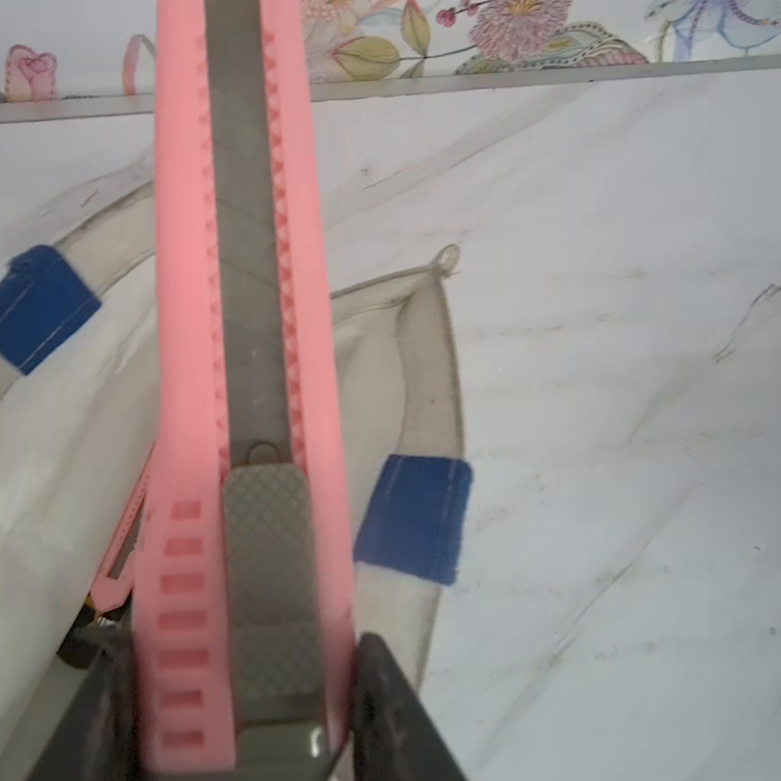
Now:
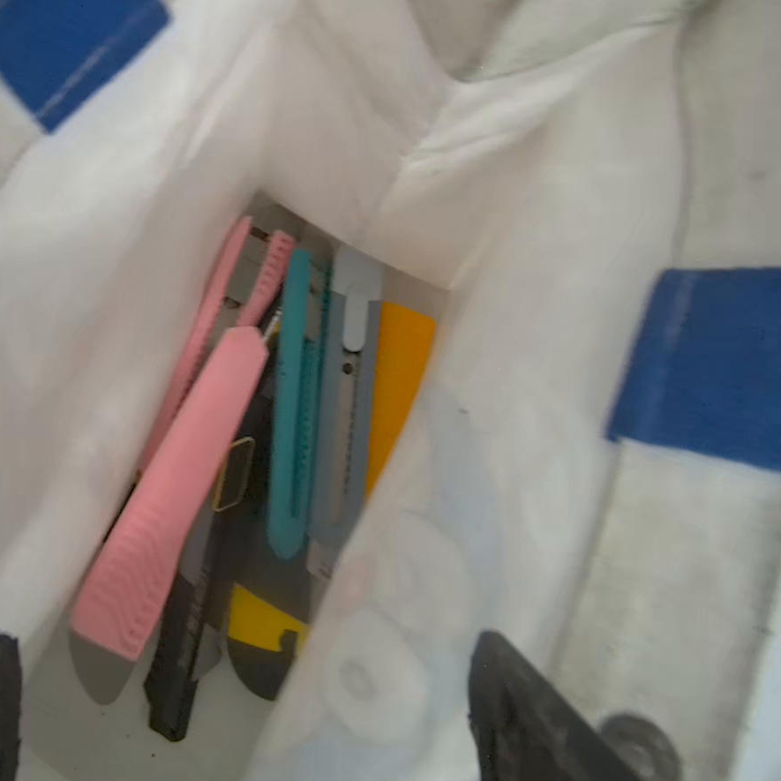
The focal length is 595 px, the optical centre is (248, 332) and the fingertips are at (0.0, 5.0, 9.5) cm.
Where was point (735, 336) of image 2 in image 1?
[413, 498]
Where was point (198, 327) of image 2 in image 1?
[136, 475]
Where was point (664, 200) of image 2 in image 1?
[397, 410]
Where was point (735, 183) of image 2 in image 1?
[424, 405]
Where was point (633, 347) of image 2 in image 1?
[369, 502]
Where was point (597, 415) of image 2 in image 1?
[348, 545]
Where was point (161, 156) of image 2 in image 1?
[99, 373]
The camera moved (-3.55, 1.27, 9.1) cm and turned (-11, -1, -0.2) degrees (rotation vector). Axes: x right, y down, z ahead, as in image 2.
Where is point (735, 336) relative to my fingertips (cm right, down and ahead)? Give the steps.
Match in image 1: (413, 498)
Lens distortion: small
Without the rotation = (413, 498) rotated by (11, 1, 0.2) degrees = (418, 381)
Parallax in x = 418 - 735 = -317 px
Pixels from centre = 418 - 248 = 170 px
Depth = (focal length · move right - pixels from centre · move ahead) / parallax = (595 · (-3.55) - 170 · 9.1) / (-317) = (-2112.25 - 1547) / (-317) = -3659.25 / (-317) = 11.5 cm
Right of the camera = (x - centre x) · depth / focal length = (735 - 248) · 11.5 / 595 = 9.4 cm
Down from the camera = (y - centre y) · depth / focal length = (336 - 332) · 11.5 / 595 = 0.1 cm
From the fingertips = (right, down, depth) - fingertips = (9.4, 0.1, 11.5) - (0.0, 5.0, 9.5) = (9.4, -4.9, 2.0) cm
Would the fingertips close on that exact spot? no
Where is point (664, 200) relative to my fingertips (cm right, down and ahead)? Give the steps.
Match in image 1: (397, 410)
Lens distortion: small
Without the rotation = (397, 410) rotated by (11, 1, 0.2) degrees = (407, 296)
Parallax in x = 407 - 664 = -257 px
Pixels from centre = 407 - 248 = 159 px
Depth = (focal length · move right - pixels from centre · move ahead) / parallax = (595 · (-3.55) - 159 · 9.1) / (-257) = (-2112.25 - 1446.9) / (-257) = -3559.15 / (-257) = 13.8 cm
Right of the camera ≈ 9.6 cm
Down from the camera ≈ -2.9 cm
From the fingertips = (right, down, depth) - fingertips = (9.6, -2.9, 13.8) - (0.0, 5.0, 9.5) = (9.6, -7.9, 4.3) cm
Would the fingertips close on that exact spot? no
